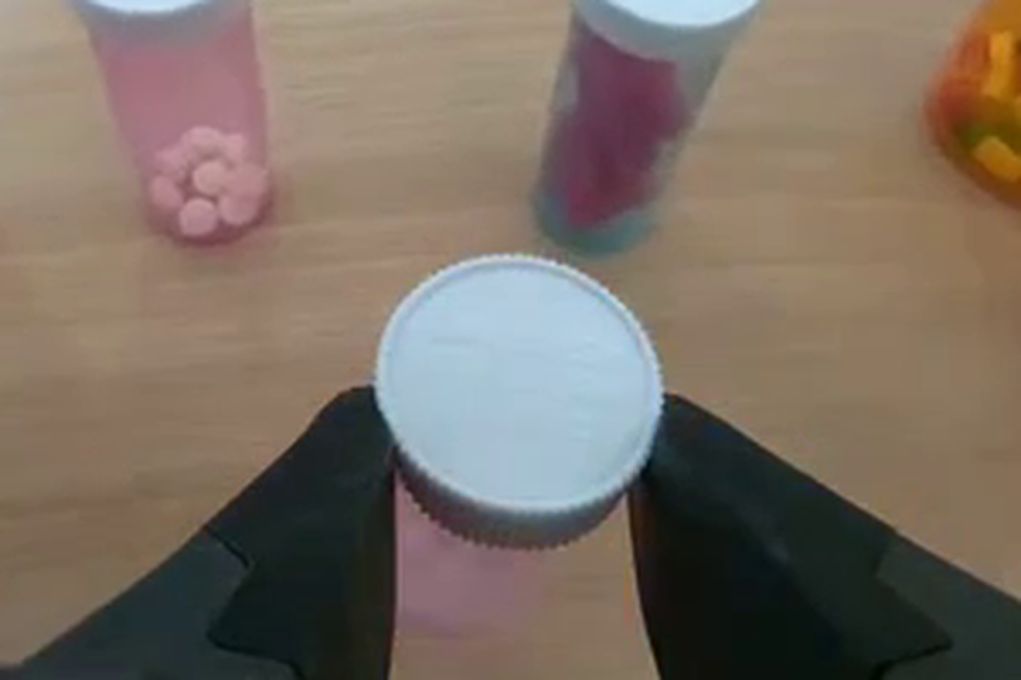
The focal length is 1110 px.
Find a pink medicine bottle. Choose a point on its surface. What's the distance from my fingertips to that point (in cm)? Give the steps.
Where the fingertips would meet: at (517, 441), depth: about 11.0 cm
Pink medicine bottle: at (512, 416), depth: about 9.2 cm
Ahead = object depth - fingertip depth = 9.2 - 11.0 = -1.8 cm
Right of the fingertips: about -0.2 cm
Down from the fingertips: about -0.5 cm
Distance = sqrt(ahead^2 + right^2 + down^2) = sqrt((-1.8)^2 + (-0.2)^2 + (-0.5)^2) = 1.9 cm
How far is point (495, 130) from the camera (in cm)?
20.5
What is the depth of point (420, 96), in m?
0.209
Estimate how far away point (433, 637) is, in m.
0.159
